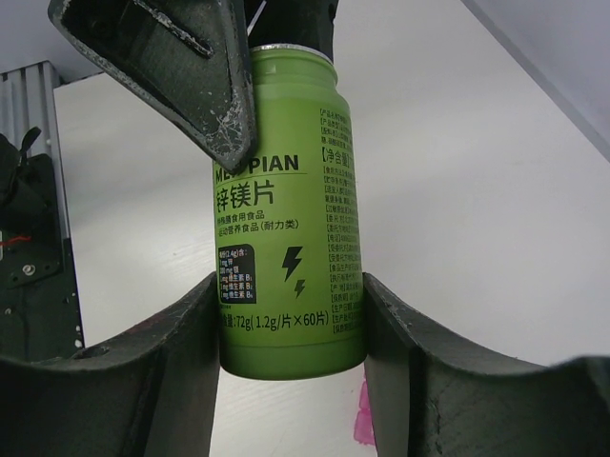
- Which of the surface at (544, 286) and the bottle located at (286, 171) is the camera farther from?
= surface at (544, 286)
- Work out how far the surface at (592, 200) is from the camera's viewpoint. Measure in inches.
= 18.5
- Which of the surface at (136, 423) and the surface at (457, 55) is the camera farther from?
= surface at (457, 55)
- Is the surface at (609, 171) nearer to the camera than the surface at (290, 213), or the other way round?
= surface at (290, 213)
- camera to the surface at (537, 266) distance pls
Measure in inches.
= 17.3
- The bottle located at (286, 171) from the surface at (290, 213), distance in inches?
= 0.5
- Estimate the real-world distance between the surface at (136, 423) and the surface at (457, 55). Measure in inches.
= 26.4
